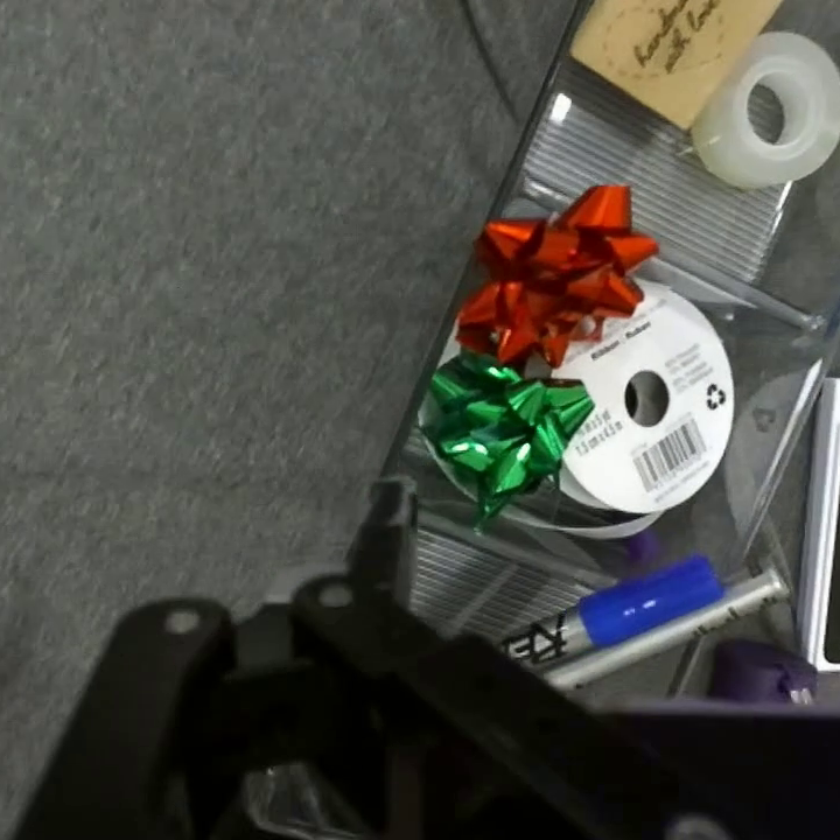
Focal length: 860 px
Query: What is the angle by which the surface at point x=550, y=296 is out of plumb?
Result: Approx. 45°
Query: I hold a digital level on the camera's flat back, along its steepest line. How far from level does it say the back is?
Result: Approx. 11°
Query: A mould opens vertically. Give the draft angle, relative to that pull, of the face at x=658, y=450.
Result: Approx. 73°
